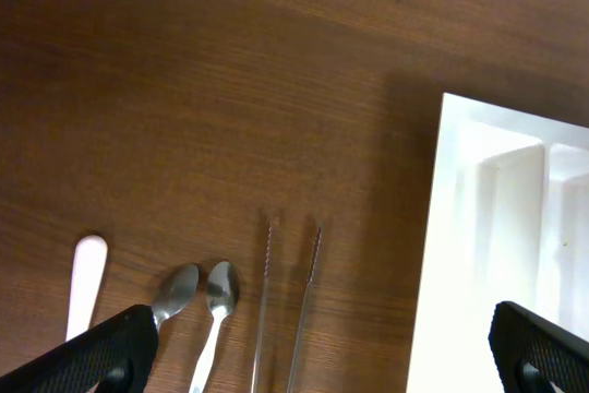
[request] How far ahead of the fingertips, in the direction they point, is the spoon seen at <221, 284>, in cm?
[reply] 14.8 cm or so.
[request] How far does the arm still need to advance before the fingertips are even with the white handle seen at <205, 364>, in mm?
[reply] Roughly 113 mm.
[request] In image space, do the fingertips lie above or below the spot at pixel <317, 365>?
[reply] In the photo, the fingertips are above the spot at pixel <317, 365>.
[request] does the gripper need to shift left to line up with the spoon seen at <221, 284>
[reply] yes
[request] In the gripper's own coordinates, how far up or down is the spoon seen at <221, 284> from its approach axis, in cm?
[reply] You'd move 11.1 cm down.
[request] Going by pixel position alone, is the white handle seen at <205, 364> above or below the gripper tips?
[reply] The white handle seen at <205, 364> appears below the gripper tips in the shot.
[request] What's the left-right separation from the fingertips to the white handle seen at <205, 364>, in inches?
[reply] My estimate is 3.6 in to the left.
